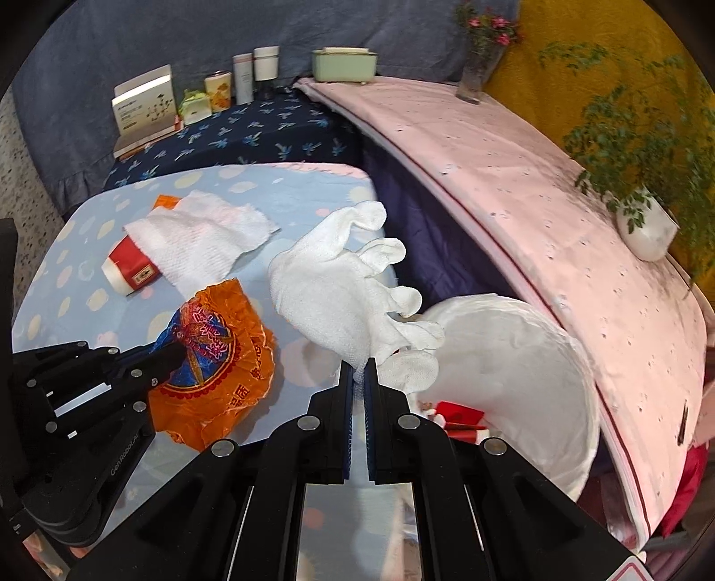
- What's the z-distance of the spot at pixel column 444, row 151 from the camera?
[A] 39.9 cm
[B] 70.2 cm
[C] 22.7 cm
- A
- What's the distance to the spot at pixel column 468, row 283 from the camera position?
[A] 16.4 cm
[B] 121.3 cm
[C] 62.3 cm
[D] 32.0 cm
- C
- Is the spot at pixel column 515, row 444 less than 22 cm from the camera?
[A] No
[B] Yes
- A
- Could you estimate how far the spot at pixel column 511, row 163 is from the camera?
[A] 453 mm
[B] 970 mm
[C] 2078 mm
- A
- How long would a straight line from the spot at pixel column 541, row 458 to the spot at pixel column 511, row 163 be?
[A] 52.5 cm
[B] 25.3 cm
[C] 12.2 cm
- A
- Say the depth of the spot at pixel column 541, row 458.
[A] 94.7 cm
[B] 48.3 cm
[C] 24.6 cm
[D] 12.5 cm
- C
